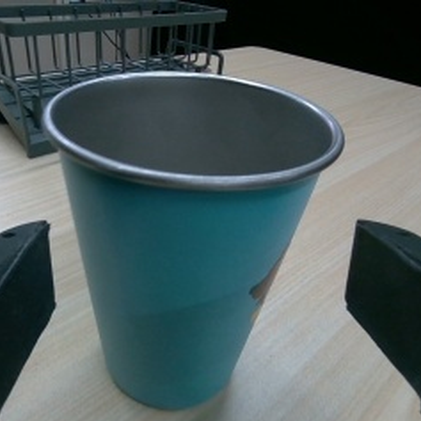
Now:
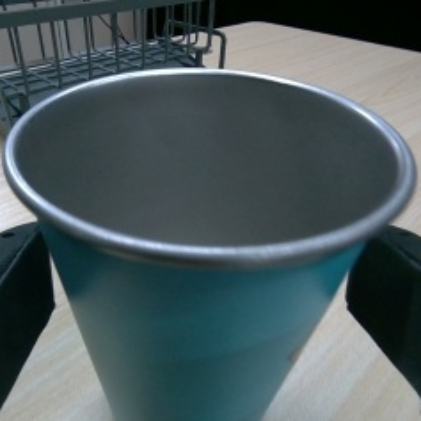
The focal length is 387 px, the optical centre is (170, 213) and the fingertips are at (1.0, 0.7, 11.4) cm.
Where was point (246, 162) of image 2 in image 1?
[229, 150]
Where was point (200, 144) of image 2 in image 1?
[192, 133]
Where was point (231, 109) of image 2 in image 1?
[219, 105]
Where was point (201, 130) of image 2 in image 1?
[194, 122]
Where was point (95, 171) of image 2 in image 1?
[106, 149]
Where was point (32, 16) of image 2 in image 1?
[50, 27]
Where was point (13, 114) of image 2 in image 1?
[26, 114]
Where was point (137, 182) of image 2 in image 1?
[140, 162]
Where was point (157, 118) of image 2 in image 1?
[159, 109]
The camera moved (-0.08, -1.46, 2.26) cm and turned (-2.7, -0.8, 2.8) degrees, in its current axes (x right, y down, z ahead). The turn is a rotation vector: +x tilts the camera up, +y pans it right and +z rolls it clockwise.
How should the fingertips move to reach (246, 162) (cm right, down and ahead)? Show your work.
Same point in image 1: (229, 150)
Lens distortion: small
With the camera's turn undone = (229, 150) rotated by (2.7, 0.8, -2.8) degrees = (231, 128)
Shift in y = 128 - 162 = -34 px
Pixels from centre = 128 - 213 = -85 px
Depth = (focal length * move down - pixels from centre * move ahead) / shift = (387 * (-1.46) - (-85) * 2.26) / (-34) = (-565.02 - (-192.1)) / (-34) = -372.92 / (-34) = 11.0 cm
Right of the camera = (x - centre x) * depth / focal length = (246 - 170) * 11.0 / 387 = 2.2 cm
Down from the camera = (y - centre y) * depth / focal length = (162 - 213) * 11.0 / 387 = -1.4 cm
From the fingertips = (right, down, depth) - fingertips = (2.2, -1.4, 11.0) - (1.0, 0.7, 11.4) = (1.2, -2.1, -0.4) cm
Would the fingertips close on that exact spot? no
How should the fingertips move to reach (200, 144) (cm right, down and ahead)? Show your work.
Same point in image 1: (192, 133)
Lens distortion: small
With the camera's turn undone = (192, 133) rotated by (2.7, 0.8, -2.8) degrees = (193, 113)
Shift in y = 113 - 144 = -31 px
Pixels from centre = 113 - 213 = -100 px
Depth = (focal length * move down - pixels from centre * move ahead) / shift = (387 * (-1.46) - (-100) * 2.26) / (-31) = (-565.02 - (-226)) / (-31) = -339.02 / (-31) = 10.9 cm
Right of the camera = (x - centre x) * depth / focal length = (200 - 170) * 10.9 / 387 = 0.8 cm
Down from the camera = (y - centre y) * depth / focal length = (144 - 213) * 10.9 / 387 = -1.9 cm
From the fingertips = (right, down, depth) - fingertips = (0.8, -1.9, 10.9) - (1.0, 0.7, 11.4) = (-0.2, -2.6, -0.5) cm
Would the fingertips close on that exact spot? no
